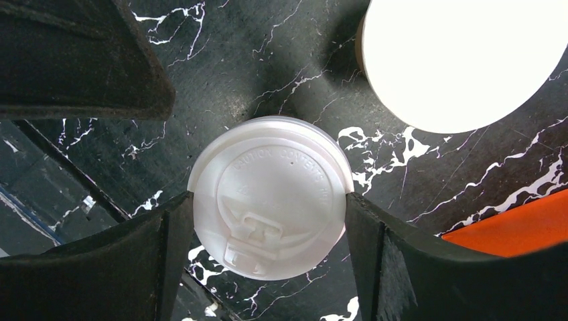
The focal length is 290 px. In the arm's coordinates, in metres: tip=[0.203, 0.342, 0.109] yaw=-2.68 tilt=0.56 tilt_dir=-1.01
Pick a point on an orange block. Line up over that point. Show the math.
Orange block: at (527, 229)
Where the gripper would land: (269, 197)
Error right in the image ≈ 0.197 m
Error up in the image ≈ -0.057 m
Image right, in the arm's axes = (cos(yaw), sin(yaw)) = (cos(-2.68), sin(-2.68)) = (-0.895, -0.445)
Image up, in the arm's axes = (-sin(yaw), cos(yaw)) = (0.445, -0.895)
Move = error right × image right + error up × image up = 0.197 × (-0.895, -0.445) + (-0.057) × (0.445, -0.895) = (-0.202, -0.037) m
Goal = tip + move = (0.203, 0.342) + (-0.202, -0.037) = (0.001, 0.305) m
Length of the move = √((-0.202)² + (-0.037)²) = 0.205 m
Lined up already (within 0.02 m)? 0.205 ≥ 0.02, so no
